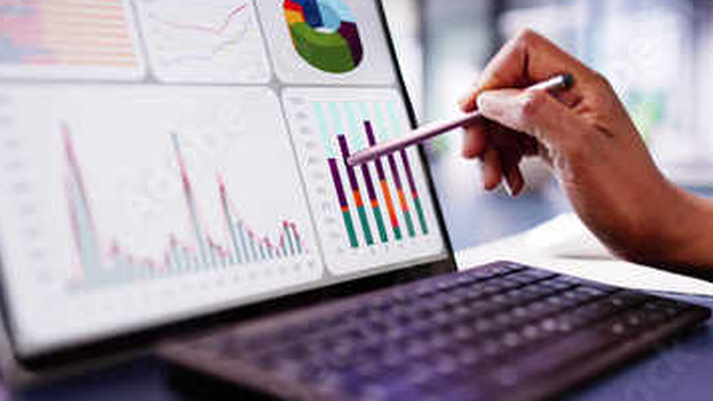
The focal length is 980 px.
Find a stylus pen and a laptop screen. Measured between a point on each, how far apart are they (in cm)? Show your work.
Stylus pen: at (443, 125), depth ~ 56.0 cm
Laptop screen: at (165, 113), depth ~ 45.5 cm
Gap in the image plane ~ 14.8 cm
Depth gap = 56.0 - 45.5 = 10.5 cm
Distance = sqrt(gap in the image plane**2 + depth gap**2) = sqrt(14.8**2 + 10.5**2) = 18.1 cm
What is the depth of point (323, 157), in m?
0.524
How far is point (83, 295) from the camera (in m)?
0.398
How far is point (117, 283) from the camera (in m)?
0.410
